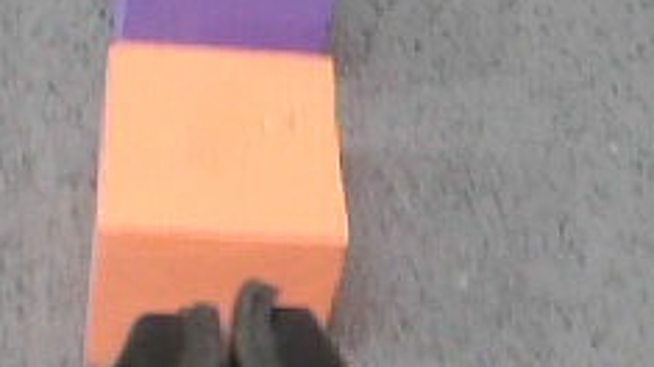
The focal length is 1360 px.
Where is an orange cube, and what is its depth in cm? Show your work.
Pixel: (224, 176)
Edges: (97, 202), (345, 217)
Size in the image = sqrt((345 - 97)**2 + (217 - 202)**2) = 248 px
Real size ~ 5.8 cm
Depth = focal length * real size / size in the image = 1360 * 5.8 / 248 = 31.8 cm
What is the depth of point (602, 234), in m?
0.41
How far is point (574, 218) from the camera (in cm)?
40.9
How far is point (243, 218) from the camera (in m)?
0.32
